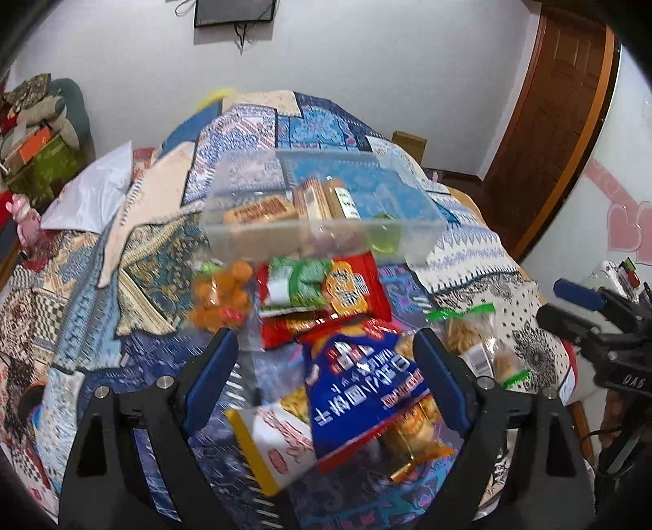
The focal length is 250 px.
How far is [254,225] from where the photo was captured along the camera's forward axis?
0.705 feet

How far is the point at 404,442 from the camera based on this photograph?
14.2 centimetres

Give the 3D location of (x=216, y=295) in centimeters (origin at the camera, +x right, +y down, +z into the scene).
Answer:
(-9.3, 2.7, 19.7)

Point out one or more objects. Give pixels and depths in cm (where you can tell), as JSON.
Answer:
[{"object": "orange ball bag", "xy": [220, 297], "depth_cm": 19.9}, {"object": "red packet", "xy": [354, 285], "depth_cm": 23.1}, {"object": "brown cake pack", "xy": [261, 212], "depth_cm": 24.9}, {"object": "clear plastic bin", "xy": [412, 241]}, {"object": "blue bag", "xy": [366, 379], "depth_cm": 13.7}, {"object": "wooden door", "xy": [549, 122]}]

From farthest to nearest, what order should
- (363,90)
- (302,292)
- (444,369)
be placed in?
(363,90) → (302,292) → (444,369)

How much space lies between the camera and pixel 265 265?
24.7cm

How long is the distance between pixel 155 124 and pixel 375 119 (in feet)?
4.46

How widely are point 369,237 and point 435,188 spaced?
0.32m

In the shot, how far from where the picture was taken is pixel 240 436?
130 mm

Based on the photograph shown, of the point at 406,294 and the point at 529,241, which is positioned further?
the point at 529,241

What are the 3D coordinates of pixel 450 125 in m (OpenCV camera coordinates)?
(0.923, -1.030, 1.502)

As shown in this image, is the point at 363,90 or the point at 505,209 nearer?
the point at 363,90

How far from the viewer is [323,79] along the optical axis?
1.13 meters

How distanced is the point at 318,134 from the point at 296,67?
3.037 ft

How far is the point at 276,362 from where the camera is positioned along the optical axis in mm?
196

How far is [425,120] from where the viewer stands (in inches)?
57.17

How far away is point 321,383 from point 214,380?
0.274 feet

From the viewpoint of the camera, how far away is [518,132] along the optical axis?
1365 mm
